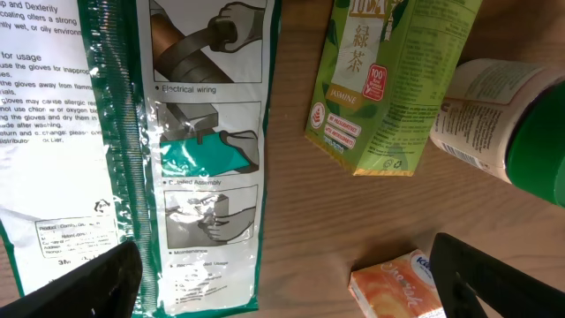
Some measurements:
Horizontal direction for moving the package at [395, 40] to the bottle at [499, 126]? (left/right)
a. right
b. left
a.
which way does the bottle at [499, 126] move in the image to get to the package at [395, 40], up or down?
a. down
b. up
b.
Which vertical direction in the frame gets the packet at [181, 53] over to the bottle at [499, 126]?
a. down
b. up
a.
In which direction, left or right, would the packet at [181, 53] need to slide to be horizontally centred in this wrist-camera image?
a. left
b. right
b.
